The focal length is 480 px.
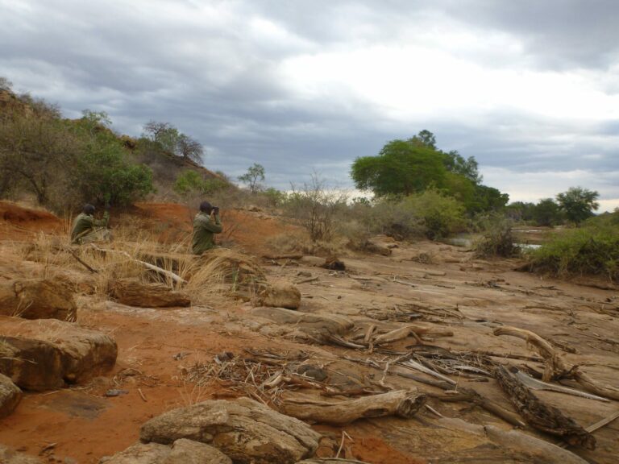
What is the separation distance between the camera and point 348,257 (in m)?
15.9

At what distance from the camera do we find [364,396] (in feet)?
11.2

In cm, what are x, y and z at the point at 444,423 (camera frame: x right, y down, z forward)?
(93, 133, 331)

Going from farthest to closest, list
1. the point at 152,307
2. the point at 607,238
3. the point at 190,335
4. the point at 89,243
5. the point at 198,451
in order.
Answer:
the point at 607,238 → the point at 89,243 → the point at 152,307 → the point at 190,335 → the point at 198,451

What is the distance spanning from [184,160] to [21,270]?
105 feet

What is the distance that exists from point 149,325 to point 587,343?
555cm

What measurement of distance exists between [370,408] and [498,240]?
1640 centimetres

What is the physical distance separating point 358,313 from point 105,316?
331cm

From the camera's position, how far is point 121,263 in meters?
6.68

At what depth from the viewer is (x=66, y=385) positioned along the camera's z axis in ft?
10.3

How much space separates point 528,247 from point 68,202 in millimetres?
15985

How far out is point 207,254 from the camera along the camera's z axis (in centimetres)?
780

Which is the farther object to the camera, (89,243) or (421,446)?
(89,243)

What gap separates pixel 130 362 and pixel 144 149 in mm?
31884

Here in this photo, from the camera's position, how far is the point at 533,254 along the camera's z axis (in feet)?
50.6

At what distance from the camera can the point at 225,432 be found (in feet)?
7.90

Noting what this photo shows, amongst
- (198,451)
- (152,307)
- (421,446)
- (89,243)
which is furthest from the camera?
(89,243)

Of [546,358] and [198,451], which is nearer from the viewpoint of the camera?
[198,451]

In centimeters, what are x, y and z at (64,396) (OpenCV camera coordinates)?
(-153, 103, 298)

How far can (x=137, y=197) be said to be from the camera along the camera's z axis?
55.6 ft

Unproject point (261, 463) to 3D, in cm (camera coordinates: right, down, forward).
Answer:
(-23, 113, 233)

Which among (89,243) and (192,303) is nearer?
(192,303)

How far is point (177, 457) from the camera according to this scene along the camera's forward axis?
2.11m
